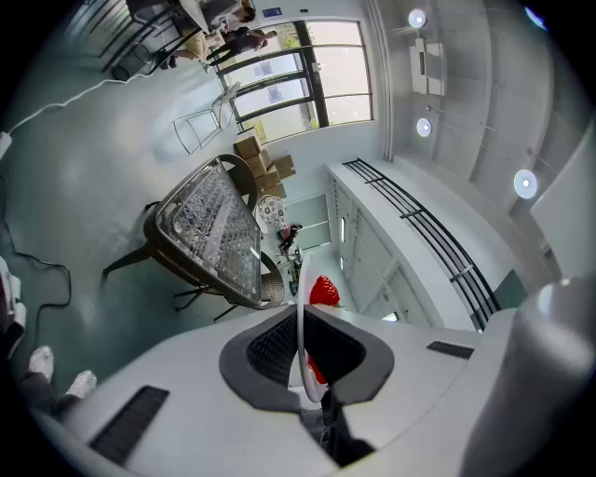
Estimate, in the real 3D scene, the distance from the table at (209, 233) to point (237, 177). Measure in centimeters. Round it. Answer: The Euclidean distance from the table at (209, 233) to point (237, 177) measures 84 centimeters.
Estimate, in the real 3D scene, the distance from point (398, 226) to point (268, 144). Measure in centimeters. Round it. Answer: The Euclidean distance from point (398, 226) to point (268, 144) measures 375 centimeters.
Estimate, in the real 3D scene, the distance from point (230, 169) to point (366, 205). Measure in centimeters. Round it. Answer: The Euclidean distance from point (230, 169) to point (366, 205) measures 246 centimeters.
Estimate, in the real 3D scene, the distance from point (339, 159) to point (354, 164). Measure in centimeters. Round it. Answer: The Euclidean distance from point (339, 159) to point (354, 164) measures 50 centimeters.
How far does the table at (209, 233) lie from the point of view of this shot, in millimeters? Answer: The table at (209, 233) appears at a camera distance of 463 millimeters.
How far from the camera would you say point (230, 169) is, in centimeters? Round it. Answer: Seen from the camera, point (230, 169) lies at a depth of 105 centimeters.
